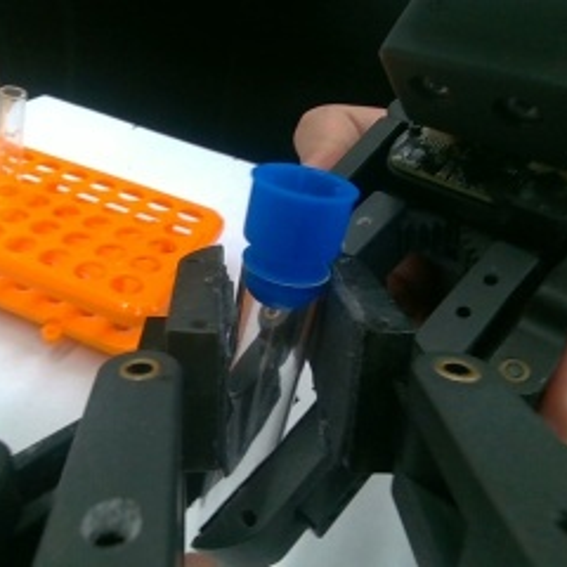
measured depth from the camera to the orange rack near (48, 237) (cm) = 30
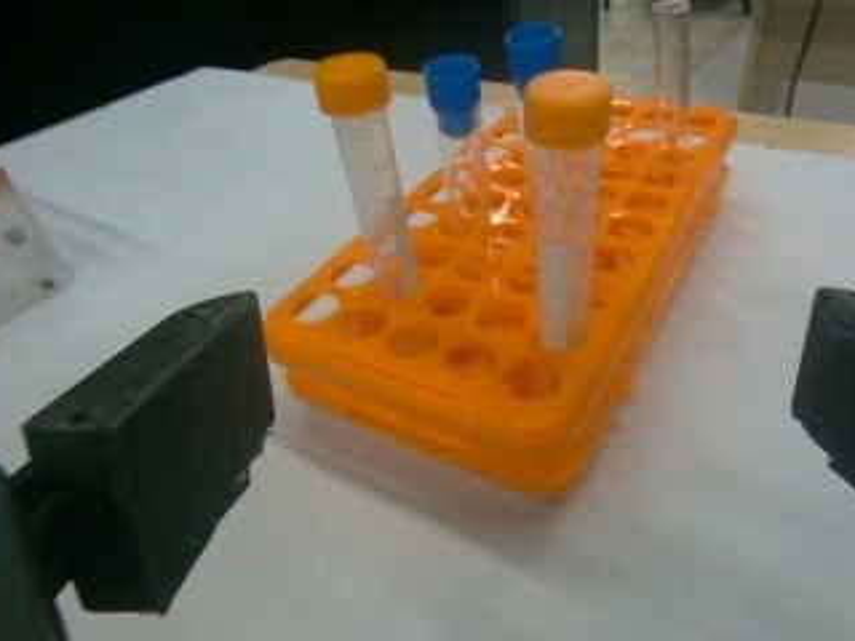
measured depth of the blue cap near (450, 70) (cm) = 17
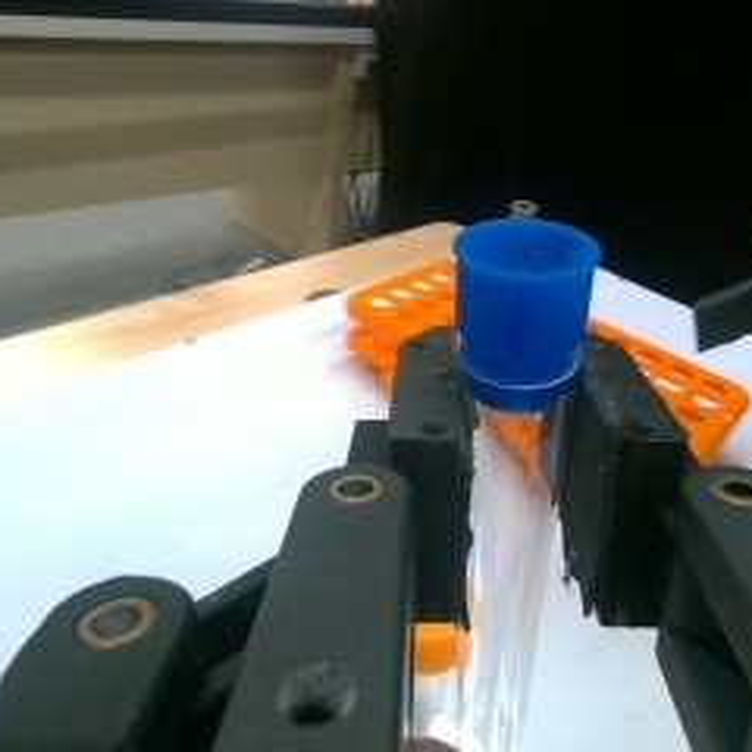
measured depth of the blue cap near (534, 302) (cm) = 8
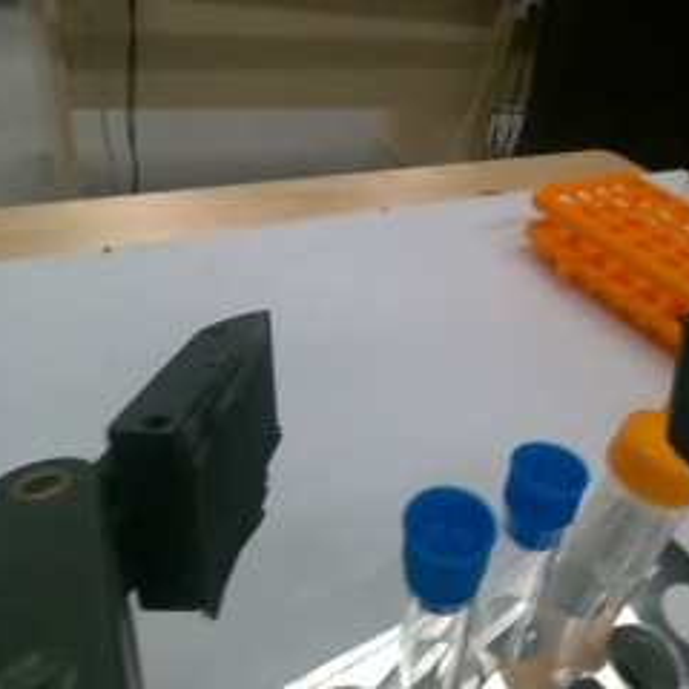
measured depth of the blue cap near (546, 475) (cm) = 13
